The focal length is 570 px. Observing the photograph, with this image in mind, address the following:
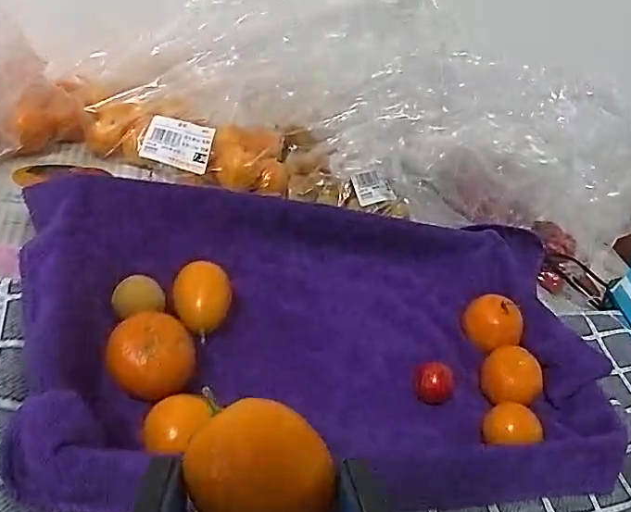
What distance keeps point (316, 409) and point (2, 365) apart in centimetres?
15.9

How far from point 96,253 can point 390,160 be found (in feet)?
0.826

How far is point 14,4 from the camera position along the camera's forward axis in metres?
0.415

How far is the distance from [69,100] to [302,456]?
414 millimetres

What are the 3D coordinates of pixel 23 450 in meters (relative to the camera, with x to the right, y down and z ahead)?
(-0.107, 0.070, 0.180)

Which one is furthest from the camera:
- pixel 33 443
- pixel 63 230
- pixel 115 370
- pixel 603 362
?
pixel 603 362

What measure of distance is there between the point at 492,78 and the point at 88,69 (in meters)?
0.328

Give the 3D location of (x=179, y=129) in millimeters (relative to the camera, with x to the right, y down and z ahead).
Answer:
(-104, -101, 429)

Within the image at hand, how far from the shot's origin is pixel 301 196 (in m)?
0.452

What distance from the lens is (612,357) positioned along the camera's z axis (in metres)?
0.443

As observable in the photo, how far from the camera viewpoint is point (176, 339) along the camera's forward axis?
25.1cm

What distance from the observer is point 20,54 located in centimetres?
35.1

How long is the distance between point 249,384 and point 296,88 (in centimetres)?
27.2

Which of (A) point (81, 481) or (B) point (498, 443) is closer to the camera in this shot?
(A) point (81, 481)

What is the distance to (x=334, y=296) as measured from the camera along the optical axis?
37.3cm

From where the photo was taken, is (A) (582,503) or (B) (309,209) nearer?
(A) (582,503)

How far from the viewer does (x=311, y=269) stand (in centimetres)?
38.9

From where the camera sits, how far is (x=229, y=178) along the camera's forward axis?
0.433 m

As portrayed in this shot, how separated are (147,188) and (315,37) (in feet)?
0.694

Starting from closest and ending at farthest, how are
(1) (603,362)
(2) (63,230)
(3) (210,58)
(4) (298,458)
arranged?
(4) (298,458) → (2) (63,230) → (1) (603,362) → (3) (210,58)

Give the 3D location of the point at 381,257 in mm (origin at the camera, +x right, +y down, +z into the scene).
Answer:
(49, 1, 423)

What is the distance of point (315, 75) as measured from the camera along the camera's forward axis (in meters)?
0.464

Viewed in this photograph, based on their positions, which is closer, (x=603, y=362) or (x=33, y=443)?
(x=33, y=443)
